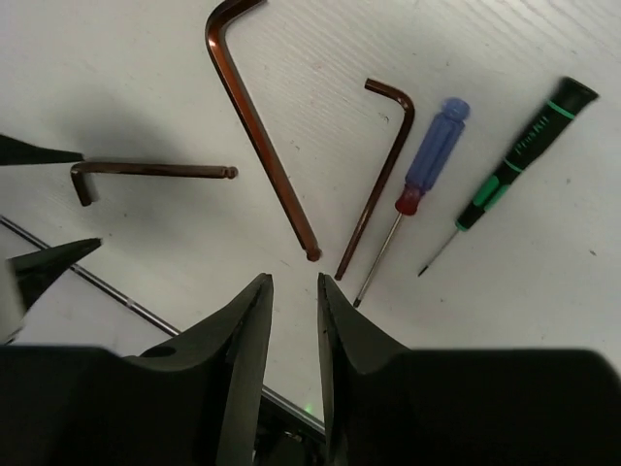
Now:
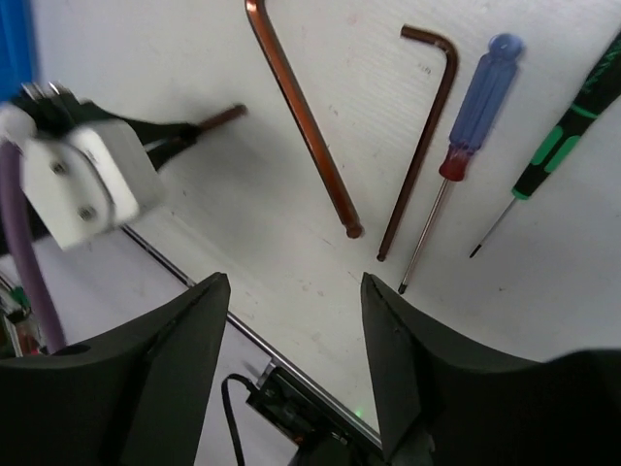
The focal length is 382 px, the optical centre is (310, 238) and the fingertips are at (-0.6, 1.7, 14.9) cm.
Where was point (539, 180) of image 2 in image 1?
[477, 216]
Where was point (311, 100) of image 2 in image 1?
[272, 134]
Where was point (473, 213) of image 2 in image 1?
[422, 240]
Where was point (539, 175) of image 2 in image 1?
[477, 212]
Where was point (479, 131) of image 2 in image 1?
[432, 176]
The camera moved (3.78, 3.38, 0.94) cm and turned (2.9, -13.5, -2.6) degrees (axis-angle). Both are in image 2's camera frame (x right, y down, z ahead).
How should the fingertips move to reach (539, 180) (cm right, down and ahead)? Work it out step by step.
In image 1: (477, 216)
Lens distortion: small
Corrected for the turn = (477, 216) rotated by (-2.9, 13.5, 2.6) degrees = (599, 245)
Parallax in y = 245 - 180 = 65 px
Pixels from centre = 245 - 238 = 7 px
Depth = (focal length * move down - pixels from centre * move ahead) / parallax = (382 * 3.38 - 7 * 0.94) / 65 = (1291.16 - 6.58) / 65 = 1284.58 / 65 = 19.8 cm
Right of the camera ≈ 12.1 cm
Down from the camera ≈ -3.1 cm
From the fingertips = (right, down, depth) - fingertips = (12.1, -3.1, 19.8) - (-0.6, 1.7, 14.9) = (12.7, -4.8, 4.9) cm
Would closing now pinch that exact spot? no
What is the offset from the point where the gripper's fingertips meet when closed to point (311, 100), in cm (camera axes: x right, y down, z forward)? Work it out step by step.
In image 1: (272, 134)
Lens distortion: small
Corrected for the turn = (272, 134) rotated by (-2.9, 13.5, 2.6) degrees = (367, 154)
Parallax in x = 367 - 311 = 56 px
Pixels from centre = 367 - 310 = 57 px
Depth = (focal length * move right - pixels from centre * move ahead) / parallax = (382 * 3.78 - 57 * 0.94) / 56 = (1443.96 - 53.58) / 56 = 1390.38 / 56 = 24.8 cm
Right of the camera ≈ 0.0 cm
Down from the camera ≈ -9.1 cm
From the fingertips = (right, down, depth) - fingertips = (0.0, -9.1, 24.8) - (-0.6, 1.7, 14.9) = (0.6, -10.8, 9.9) cm
Would closing now pinch that exact spot? no
